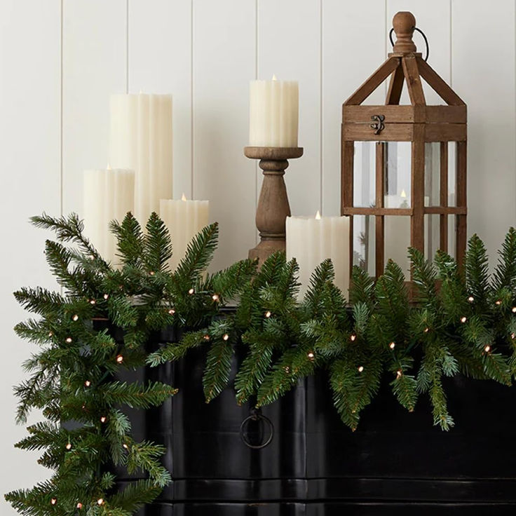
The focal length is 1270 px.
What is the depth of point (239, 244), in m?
2.168
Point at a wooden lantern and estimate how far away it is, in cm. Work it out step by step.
Pixel: (419, 161)
Opposite edges: (400, 264), (406, 12)
Size in the image = sqrt((406 - 400)**2 + (264 - 12)**2) = 252 px
True size ~ 38.9 cm
Distance = focal length * true size / size in the image = 1270 * 38.9 / 252 = 196.0 cm
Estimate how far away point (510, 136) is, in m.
2.134
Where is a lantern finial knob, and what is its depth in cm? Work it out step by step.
Pixel: (404, 31)
Opposite edges: (403, 10), (404, 52)
Size in the image = sqrt((404 - 403)**2 + (52 - 10)**2) = 42 px
True size ~ 6.5 cm
Distance = focal length * true size / size in the image = 1270 * 6.5 / 42 = 196.5 cm
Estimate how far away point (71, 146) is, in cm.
217.1
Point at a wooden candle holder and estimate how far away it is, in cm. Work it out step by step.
Pixel: (272, 198)
Opposite edges: (261, 263), (275, 147)
Size in the image = sqrt((275 - 261)**2 + (263 - 147)**2) = 117 px
True size ~ 18.7 cm
Distance = focal length * true size / size in the image = 1270 * 18.7 / 117 = 203.0 cm
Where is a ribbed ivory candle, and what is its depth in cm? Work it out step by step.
Pixel: (143, 146)
Opposite edges: (137, 94), (144, 223)
Size in the image = sqrt((144 - 137)**2 + (223 - 94)**2) = 129 px
True size ~ 20.9 cm
Distance = focal length * true size / size in the image = 1270 * 20.9 / 129 = 205.8 cm
